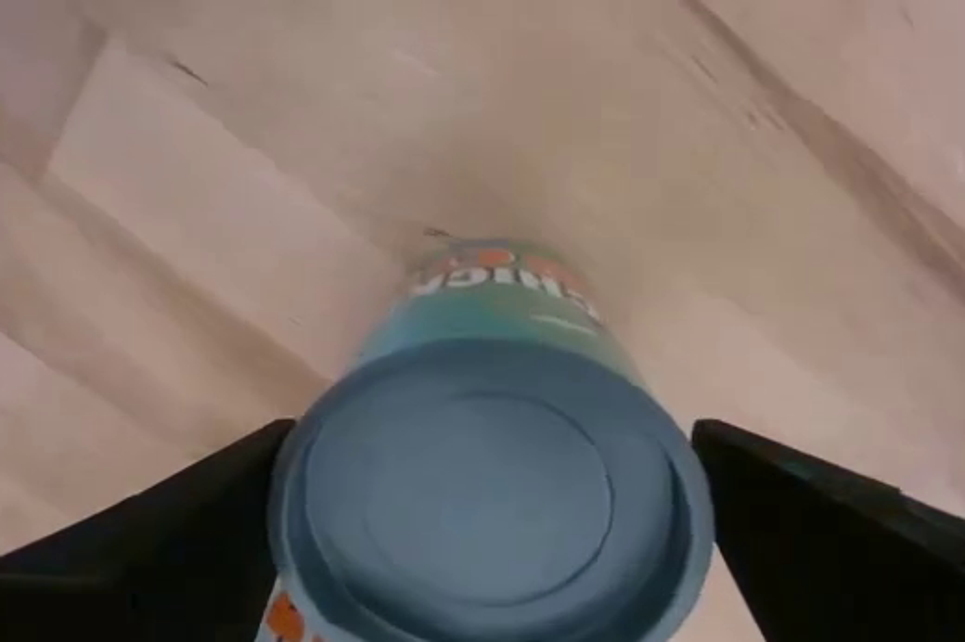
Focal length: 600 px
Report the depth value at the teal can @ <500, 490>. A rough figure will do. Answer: Approx. 4 in.
